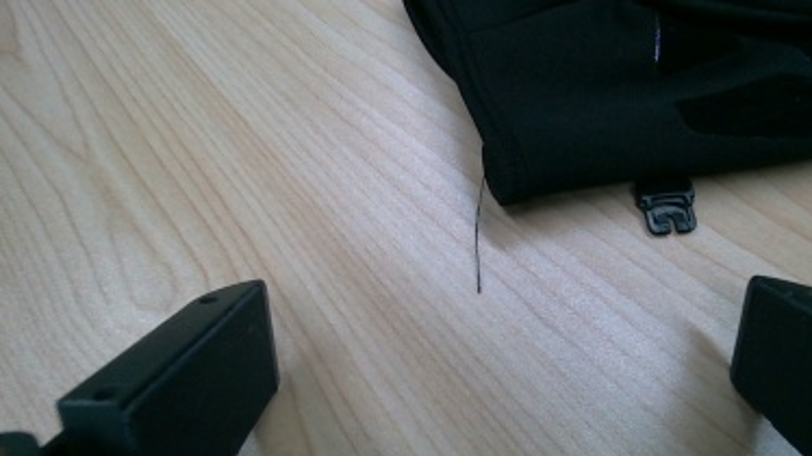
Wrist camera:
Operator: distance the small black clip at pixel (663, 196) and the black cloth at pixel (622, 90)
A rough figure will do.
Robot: The distance separating the small black clip at pixel (663, 196) and the black cloth at pixel (622, 90) is roughly 3 centimeters.
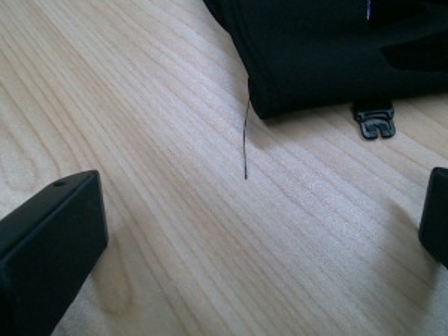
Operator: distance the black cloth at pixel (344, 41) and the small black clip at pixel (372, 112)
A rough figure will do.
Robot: The distance separating the black cloth at pixel (344, 41) and the small black clip at pixel (372, 112) is roughly 3 centimeters.
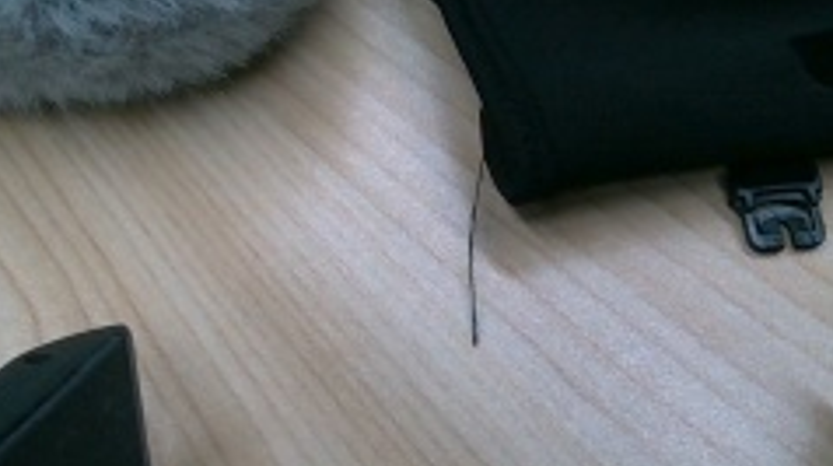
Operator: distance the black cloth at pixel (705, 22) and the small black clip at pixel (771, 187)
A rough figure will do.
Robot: The distance separating the black cloth at pixel (705, 22) and the small black clip at pixel (771, 187) is roughly 3 centimeters.
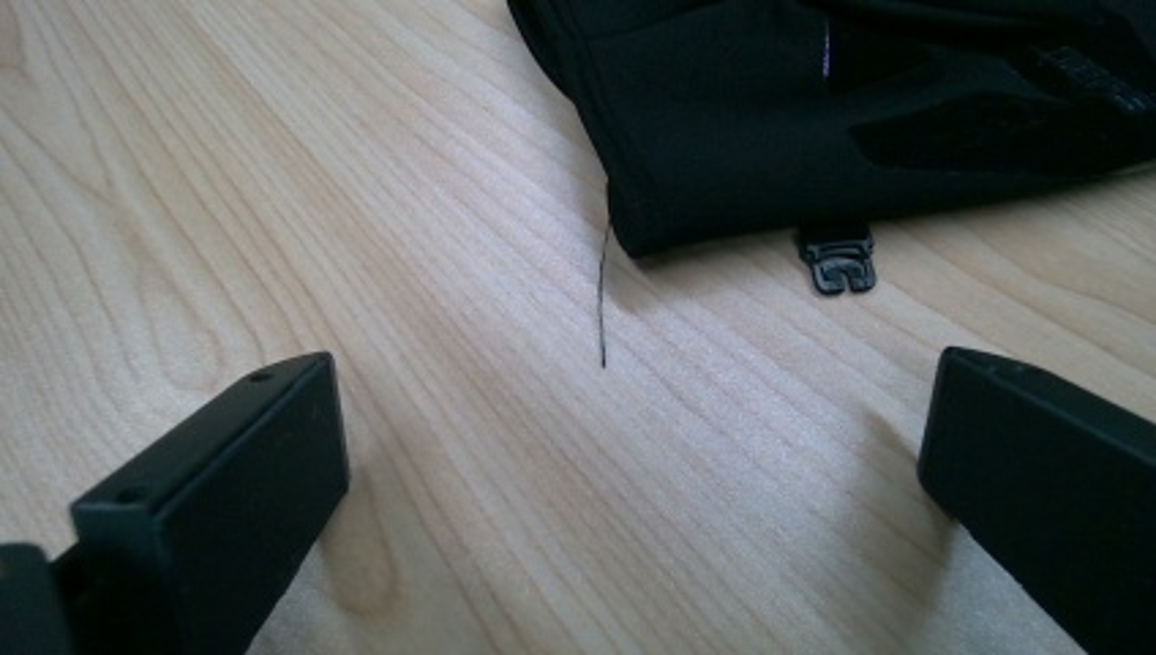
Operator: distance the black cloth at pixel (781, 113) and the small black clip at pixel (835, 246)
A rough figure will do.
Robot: The distance separating the black cloth at pixel (781, 113) and the small black clip at pixel (835, 246) is roughly 3 centimeters.
